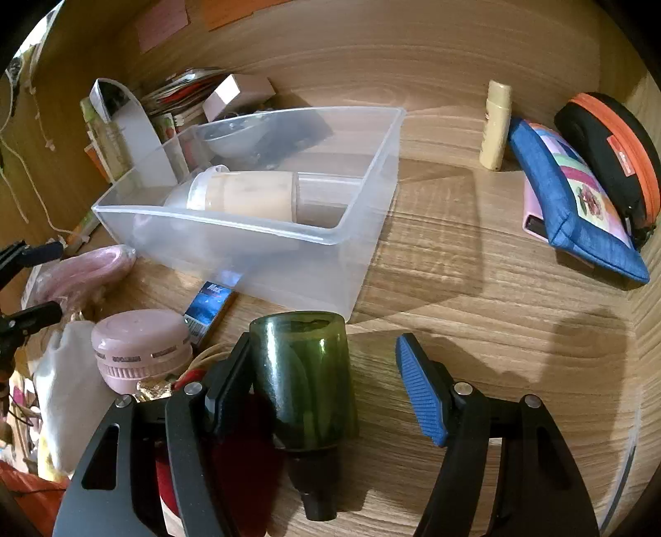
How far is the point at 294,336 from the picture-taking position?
8.8 centimetres

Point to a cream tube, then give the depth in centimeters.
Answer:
(495, 124), 18.1 centimeters

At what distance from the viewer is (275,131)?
225mm

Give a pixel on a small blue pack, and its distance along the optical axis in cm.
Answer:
(210,306), 15.8 cm

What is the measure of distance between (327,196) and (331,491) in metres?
0.22

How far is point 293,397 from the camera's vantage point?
0.08 metres

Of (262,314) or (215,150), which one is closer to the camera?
(262,314)

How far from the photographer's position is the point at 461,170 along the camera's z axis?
23.0 cm

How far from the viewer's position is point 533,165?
14.4 cm

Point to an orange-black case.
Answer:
[611,153]

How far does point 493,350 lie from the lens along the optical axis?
0.12 meters

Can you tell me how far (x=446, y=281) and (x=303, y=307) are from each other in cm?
9.2

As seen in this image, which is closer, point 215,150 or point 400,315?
point 400,315

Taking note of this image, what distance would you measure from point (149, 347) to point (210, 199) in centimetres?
9.1

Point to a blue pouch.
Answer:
[574,207]

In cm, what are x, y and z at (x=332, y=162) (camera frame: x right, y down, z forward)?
(0.6, -10.9, 23.2)

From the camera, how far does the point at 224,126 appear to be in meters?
0.24

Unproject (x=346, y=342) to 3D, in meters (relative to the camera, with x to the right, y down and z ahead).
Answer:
(0.008, 0.027, 0.098)

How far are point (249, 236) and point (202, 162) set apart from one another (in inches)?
10.04

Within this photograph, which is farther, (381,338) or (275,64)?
(275,64)

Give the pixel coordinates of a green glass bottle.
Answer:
(305,380)

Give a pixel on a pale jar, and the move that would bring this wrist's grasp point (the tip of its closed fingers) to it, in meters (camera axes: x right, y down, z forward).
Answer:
[248, 198], offset (-0.046, -0.080, 0.009)

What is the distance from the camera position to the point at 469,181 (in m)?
0.21
